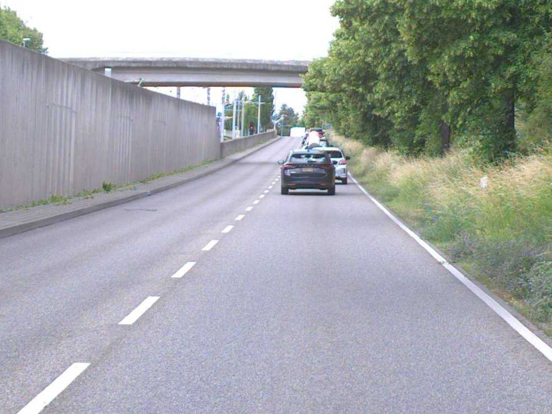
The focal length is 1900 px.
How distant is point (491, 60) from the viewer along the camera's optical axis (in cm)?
3918

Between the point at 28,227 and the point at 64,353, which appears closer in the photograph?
the point at 64,353

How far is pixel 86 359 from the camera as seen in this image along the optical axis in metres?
13.7

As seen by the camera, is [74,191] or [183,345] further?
[74,191]

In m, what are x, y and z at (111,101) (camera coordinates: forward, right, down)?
(52.24, -4.51, -2.87)

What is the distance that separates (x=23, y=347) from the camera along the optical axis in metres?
14.6

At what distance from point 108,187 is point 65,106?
9.10 metres

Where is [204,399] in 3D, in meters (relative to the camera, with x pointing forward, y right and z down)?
(11.80, -0.44, 1.18)

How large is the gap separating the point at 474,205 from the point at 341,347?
17.5 metres

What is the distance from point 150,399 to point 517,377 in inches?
107

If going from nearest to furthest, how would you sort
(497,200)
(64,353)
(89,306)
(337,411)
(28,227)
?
1. (337,411)
2. (64,353)
3. (89,306)
4. (497,200)
5. (28,227)

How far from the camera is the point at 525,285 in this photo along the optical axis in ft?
66.8

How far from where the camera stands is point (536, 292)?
19.8 meters

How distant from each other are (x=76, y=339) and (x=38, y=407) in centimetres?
388

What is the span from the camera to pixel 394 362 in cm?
1377

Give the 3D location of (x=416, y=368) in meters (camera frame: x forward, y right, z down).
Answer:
(13.51, 1.00, 1.14)

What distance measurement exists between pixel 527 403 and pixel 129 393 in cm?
253

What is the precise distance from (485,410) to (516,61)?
29.2m

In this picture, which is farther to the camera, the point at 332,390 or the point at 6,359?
the point at 6,359

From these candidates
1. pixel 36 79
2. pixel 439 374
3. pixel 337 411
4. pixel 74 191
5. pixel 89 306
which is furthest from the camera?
pixel 74 191

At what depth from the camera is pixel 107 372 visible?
13.1 meters

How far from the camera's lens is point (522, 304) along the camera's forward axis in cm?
1919

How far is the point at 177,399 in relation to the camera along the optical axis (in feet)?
38.5
